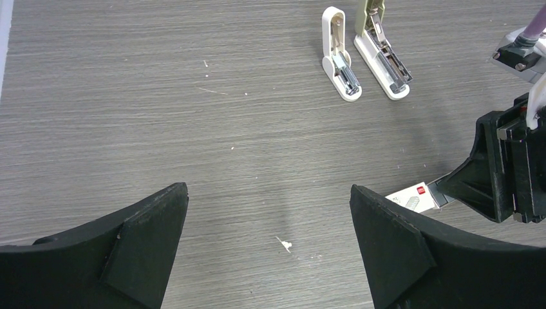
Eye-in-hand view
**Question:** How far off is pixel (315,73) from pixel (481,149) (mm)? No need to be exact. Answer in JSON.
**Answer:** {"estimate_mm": 203}

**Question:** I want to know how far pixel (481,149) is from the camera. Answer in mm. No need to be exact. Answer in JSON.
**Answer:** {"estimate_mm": 245}

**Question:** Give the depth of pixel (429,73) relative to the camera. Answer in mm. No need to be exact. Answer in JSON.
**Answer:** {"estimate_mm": 375}

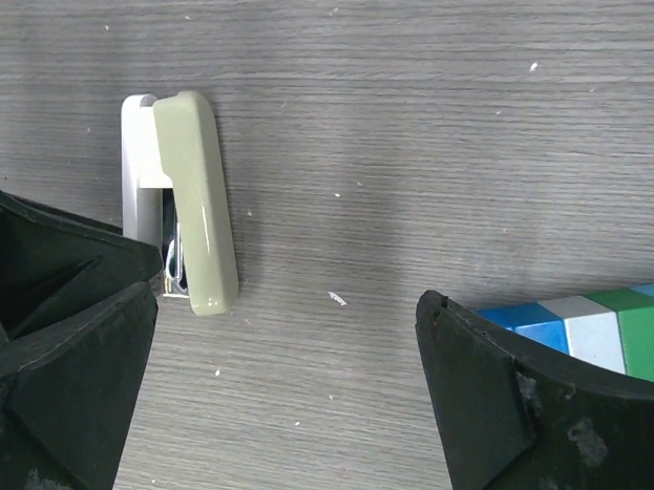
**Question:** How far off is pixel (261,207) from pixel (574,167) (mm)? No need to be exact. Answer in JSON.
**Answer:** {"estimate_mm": 145}

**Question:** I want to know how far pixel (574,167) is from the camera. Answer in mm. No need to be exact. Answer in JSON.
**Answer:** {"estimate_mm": 210}

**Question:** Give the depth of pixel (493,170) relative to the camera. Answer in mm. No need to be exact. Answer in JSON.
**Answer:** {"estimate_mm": 214}

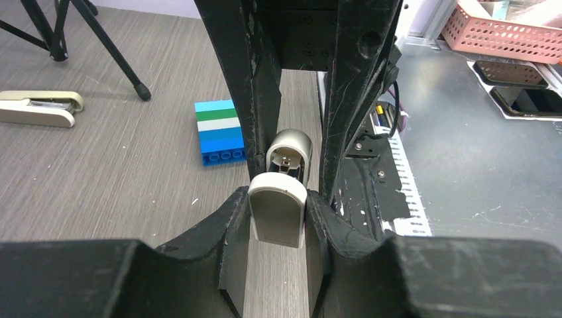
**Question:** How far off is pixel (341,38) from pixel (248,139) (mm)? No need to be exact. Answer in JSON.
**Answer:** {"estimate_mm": 62}

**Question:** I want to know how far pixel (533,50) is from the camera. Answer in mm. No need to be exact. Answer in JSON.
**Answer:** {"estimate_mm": 669}

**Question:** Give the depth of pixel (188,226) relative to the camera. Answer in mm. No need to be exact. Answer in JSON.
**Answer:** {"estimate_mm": 347}

